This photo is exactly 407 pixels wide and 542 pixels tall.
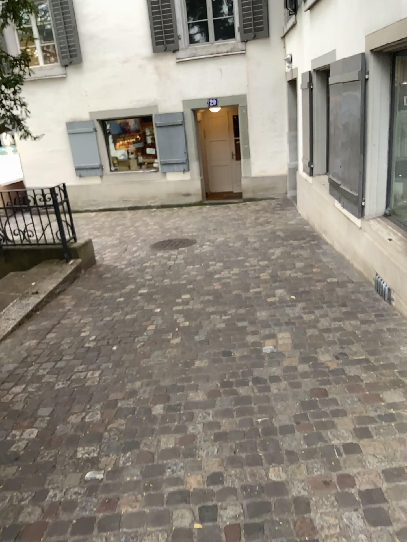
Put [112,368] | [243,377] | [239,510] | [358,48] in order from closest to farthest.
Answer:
1. [239,510]
2. [243,377]
3. [112,368]
4. [358,48]

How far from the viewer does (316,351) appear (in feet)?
9.93

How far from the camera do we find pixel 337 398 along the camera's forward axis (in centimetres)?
248

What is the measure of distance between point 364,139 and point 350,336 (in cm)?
183

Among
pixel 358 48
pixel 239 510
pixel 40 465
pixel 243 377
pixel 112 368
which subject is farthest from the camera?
pixel 358 48

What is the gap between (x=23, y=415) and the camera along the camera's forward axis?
2.75 meters

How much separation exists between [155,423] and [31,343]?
1.75 meters

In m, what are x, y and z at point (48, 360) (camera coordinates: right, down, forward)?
(-1.17, 0.72, 3.45)

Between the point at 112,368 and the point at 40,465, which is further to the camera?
the point at 112,368

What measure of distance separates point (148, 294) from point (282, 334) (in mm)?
1717

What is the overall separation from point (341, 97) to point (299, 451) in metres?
3.59

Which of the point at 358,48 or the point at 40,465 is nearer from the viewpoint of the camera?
the point at 40,465

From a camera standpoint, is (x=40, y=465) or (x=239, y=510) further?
(x=40, y=465)

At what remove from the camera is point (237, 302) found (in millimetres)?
4098

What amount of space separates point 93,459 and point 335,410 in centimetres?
126

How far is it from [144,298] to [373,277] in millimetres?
2163

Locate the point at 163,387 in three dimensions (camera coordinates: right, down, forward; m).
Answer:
(-0.25, 0.77, 2.87)

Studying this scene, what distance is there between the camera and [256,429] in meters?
2.33

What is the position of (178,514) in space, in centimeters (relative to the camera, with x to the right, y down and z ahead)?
(-10, 101, 184)

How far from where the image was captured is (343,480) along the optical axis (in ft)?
6.28

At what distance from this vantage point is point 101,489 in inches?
81.1

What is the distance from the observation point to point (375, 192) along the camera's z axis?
4.09 meters

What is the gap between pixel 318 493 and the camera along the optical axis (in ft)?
6.14
